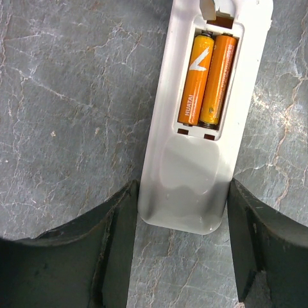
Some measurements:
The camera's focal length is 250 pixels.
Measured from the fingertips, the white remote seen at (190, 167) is 2cm away.
